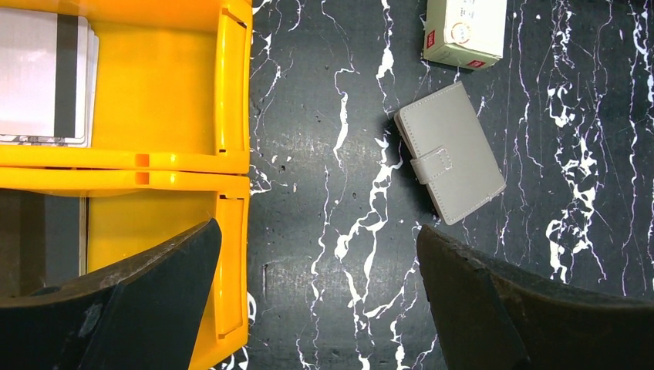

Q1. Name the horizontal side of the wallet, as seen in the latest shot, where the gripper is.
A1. left

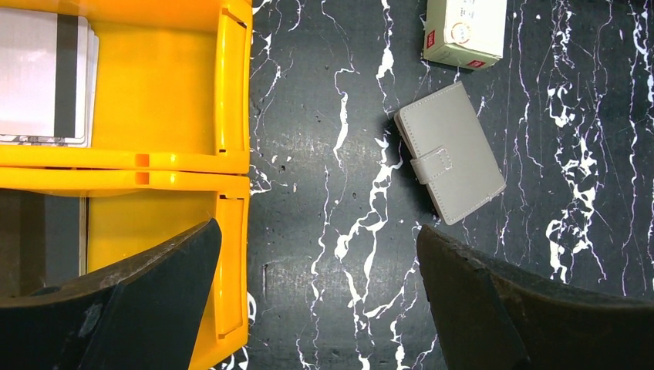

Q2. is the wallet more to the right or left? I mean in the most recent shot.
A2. right

